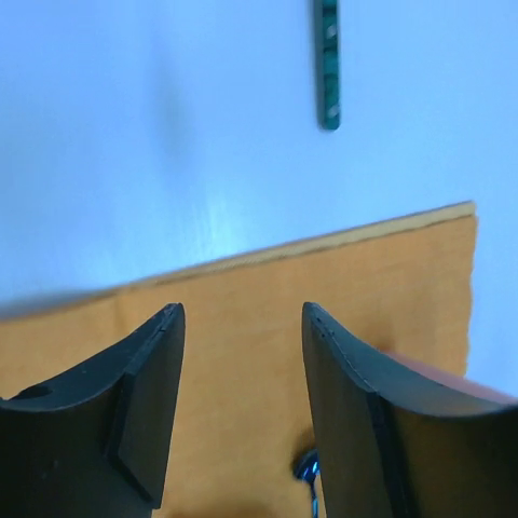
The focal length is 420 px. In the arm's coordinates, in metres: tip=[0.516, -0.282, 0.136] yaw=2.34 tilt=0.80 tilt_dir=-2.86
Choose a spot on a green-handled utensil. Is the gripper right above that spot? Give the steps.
Green-handled utensil: pixel (325, 65)
Spot straight below the gripper: (164, 262)
Gap right in the image ≈ 0.102 m
Gap up in the image ≈ 0.116 m
Image right, in the arm's axes = (cos(yaw), sin(yaw)) = (cos(2.34), sin(2.34)) = (-0.696, 0.718)
Image up, in the arm's axes = (-sin(yaw), cos(yaw)) = (-0.718, -0.696)
Move = gap right * image right + gap up * image up = 0.102 * (-0.696, 0.718) + 0.116 * (-0.718, -0.696) = (-0.154, -0.008) m
Goal = tip + move = (0.516, -0.282) + (-0.154, -0.008) = (0.362, -0.290) m
Distance to move = sqrt((-0.154)^2 + (-0.008)^2) = 0.154 m
Lined up (within 0.02 m)? 0.154 >= 0.02, so no
